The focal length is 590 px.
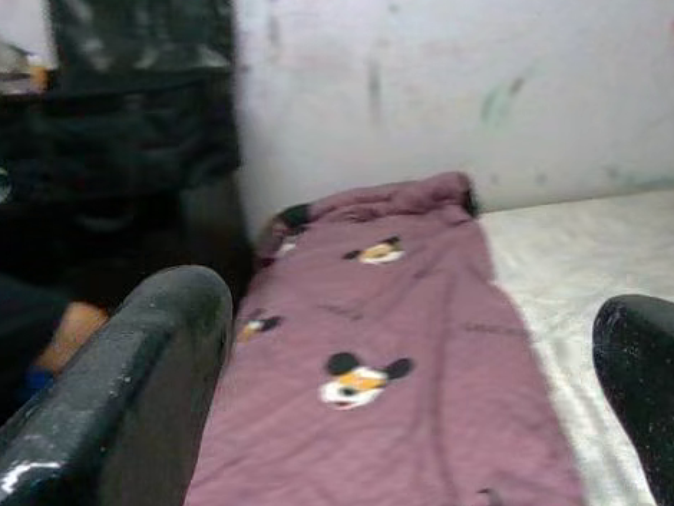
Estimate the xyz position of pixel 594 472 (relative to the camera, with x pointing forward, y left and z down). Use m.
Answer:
(0.600, -0.277, 0.237)

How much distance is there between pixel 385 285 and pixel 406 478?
51.9cm

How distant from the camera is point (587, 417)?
682 millimetres

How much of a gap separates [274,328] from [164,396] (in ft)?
3.136

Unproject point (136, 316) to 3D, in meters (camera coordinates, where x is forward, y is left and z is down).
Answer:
(0.079, 0.027, 0.008)

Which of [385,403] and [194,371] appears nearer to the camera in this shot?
[194,371]

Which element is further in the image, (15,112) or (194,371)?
(15,112)

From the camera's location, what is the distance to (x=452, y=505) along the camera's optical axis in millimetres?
541

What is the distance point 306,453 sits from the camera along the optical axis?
0.689 meters

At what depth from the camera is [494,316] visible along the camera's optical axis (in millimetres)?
912

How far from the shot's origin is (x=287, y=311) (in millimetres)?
1072

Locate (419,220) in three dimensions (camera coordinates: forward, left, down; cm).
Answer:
(138.3, -19.7, -7.9)

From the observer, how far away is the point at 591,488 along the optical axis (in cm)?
58.0

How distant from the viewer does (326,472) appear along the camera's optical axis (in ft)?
2.142

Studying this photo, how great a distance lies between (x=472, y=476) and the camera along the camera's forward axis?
0.580 meters

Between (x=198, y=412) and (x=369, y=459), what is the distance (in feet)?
1.991

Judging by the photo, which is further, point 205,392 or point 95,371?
point 205,392

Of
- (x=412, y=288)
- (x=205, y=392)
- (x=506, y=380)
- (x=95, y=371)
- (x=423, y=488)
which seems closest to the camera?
(x=95, y=371)

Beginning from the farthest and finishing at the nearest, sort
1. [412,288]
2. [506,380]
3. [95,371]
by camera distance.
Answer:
[412,288]
[506,380]
[95,371]

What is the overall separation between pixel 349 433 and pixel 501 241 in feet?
2.361

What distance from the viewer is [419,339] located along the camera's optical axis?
0.883m

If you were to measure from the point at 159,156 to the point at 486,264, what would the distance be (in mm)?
661

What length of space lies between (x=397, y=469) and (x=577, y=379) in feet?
0.973
